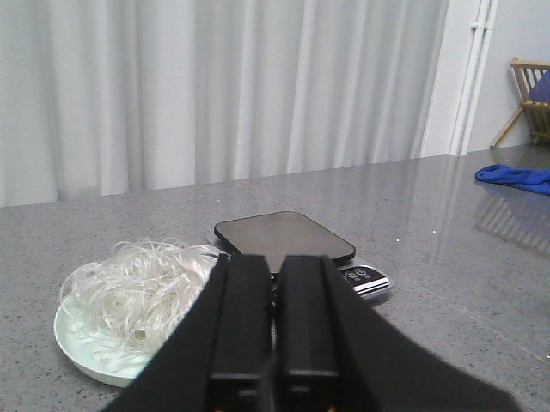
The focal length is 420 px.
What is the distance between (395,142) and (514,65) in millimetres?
455

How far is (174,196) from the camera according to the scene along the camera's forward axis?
0.740 meters

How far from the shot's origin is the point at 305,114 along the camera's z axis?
3.001 ft

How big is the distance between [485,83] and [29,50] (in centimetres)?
111.7

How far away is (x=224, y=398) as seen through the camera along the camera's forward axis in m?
0.073

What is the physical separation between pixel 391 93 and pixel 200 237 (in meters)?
0.654

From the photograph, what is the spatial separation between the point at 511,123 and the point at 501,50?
25.2 centimetres

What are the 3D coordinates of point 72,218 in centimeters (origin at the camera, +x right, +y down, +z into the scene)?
(-29.8, 4.6, 62.2)

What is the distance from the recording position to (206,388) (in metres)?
0.066

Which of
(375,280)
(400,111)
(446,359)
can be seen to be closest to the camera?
(446,359)

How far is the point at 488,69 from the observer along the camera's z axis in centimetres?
118.3

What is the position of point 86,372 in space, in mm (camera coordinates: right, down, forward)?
(-143, 140, 320)

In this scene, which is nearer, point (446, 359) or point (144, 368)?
point (144, 368)

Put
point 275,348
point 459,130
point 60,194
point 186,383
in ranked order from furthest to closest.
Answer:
point 459,130
point 60,194
point 275,348
point 186,383

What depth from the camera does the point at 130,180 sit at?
2.481 ft

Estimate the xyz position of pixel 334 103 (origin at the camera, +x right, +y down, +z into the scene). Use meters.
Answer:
(0.134, -0.191, 0.962)

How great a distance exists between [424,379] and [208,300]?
0.046 metres

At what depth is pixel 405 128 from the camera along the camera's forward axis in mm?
1121

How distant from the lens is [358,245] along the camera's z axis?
1.961 feet

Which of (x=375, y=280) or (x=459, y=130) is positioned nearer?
(x=375, y=280)

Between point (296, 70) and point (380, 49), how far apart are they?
0.804 ft

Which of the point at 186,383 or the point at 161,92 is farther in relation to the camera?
the point at 161,92

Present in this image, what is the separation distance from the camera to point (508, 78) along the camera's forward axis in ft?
4.084
